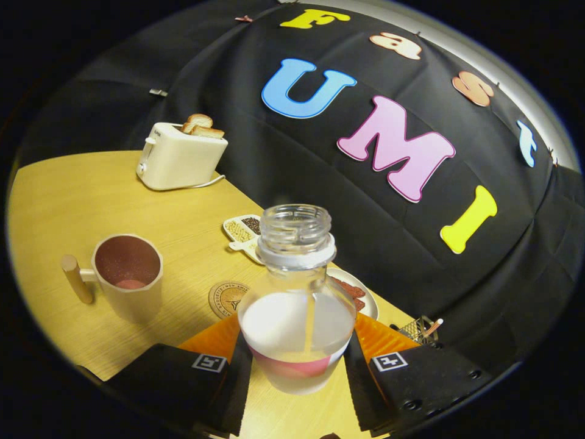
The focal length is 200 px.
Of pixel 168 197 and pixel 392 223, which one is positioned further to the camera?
pixel 392 223

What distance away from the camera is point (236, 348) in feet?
0.269

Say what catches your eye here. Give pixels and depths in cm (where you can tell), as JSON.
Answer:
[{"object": "clear plastic bottle", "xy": [295, 299]}, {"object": "tan patterned coaster", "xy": [225, 299], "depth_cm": 26.1}, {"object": "cream mug", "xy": [128, 277]}, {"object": "yellow wood-grain table", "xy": [82, 201]}]

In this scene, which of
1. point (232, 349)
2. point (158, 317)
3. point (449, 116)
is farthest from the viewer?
point (449, 116)

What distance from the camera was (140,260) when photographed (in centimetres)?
17.0

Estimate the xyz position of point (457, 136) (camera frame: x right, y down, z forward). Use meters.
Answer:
(0.599, -0.362, 0.478)

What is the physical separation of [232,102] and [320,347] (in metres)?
0.896

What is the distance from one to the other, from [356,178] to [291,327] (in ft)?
2.031

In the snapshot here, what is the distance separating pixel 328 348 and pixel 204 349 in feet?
0.212

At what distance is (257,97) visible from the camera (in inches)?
24.96

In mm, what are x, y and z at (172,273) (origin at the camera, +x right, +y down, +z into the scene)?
(-183, 91, 252)

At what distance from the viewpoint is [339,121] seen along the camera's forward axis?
58.9 centimetres

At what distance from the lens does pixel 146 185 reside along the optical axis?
0.376 metres

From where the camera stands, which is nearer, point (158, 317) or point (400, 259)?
point (158, 317)

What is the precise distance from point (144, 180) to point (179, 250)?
23.8 centimetres

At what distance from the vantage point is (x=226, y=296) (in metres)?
0.268

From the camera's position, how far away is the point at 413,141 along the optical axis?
539mm

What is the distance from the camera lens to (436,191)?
555 millimetres
